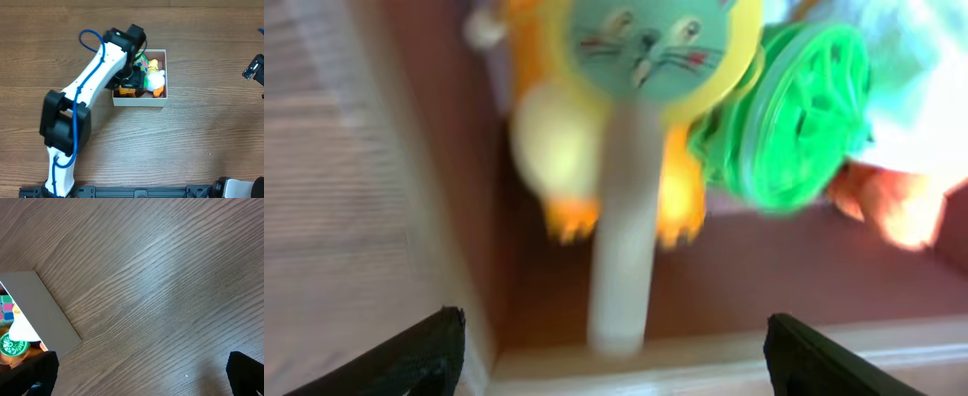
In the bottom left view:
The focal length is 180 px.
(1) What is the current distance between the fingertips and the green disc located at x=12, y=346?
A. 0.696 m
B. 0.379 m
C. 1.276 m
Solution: B. 0.379 m
